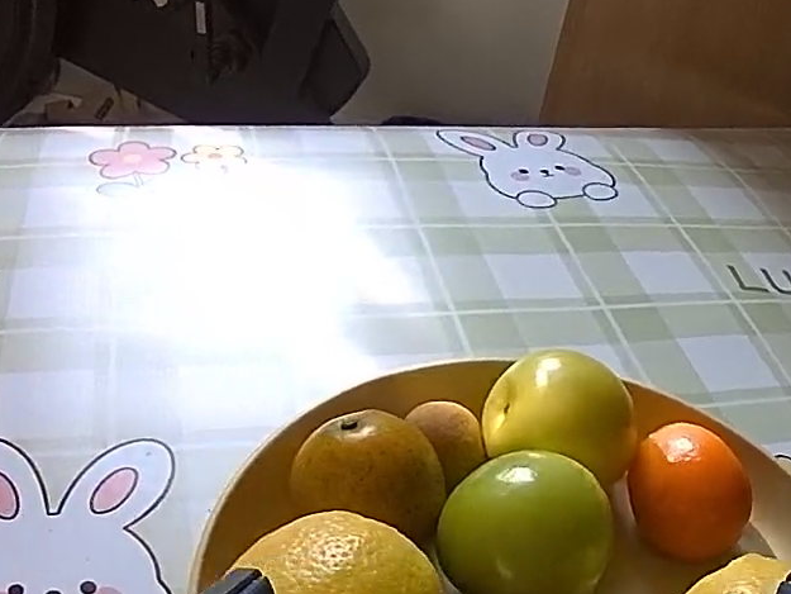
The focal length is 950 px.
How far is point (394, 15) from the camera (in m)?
1.270
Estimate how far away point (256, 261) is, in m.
0.356
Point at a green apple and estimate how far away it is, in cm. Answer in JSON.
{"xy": [528, 530], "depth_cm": 22.8}
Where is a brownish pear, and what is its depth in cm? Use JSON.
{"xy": [366, 476], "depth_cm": 23.6}
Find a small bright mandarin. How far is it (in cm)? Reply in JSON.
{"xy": [689, 492], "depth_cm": 26.4}
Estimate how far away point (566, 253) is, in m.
0.402
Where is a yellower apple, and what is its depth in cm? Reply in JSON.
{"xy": [560, 413], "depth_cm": 26.2}
